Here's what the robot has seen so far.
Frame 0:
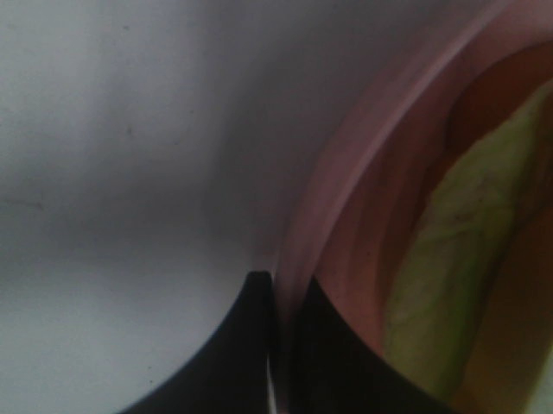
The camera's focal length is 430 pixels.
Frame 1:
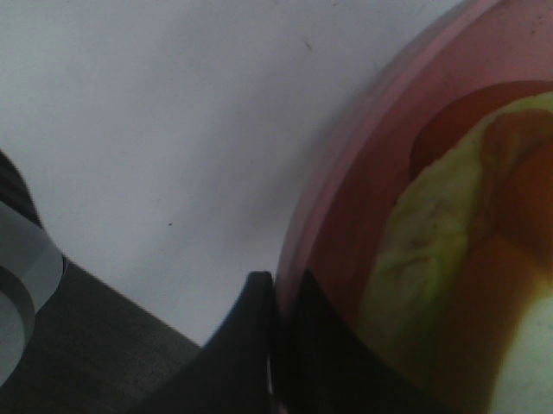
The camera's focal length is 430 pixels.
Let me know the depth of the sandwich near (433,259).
115 mm
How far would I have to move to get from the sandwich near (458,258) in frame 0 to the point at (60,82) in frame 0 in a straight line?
110 mm
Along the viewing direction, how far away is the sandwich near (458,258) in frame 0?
115 mm
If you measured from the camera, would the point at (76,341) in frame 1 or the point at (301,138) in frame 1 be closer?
The point at (301,138) in frame 1
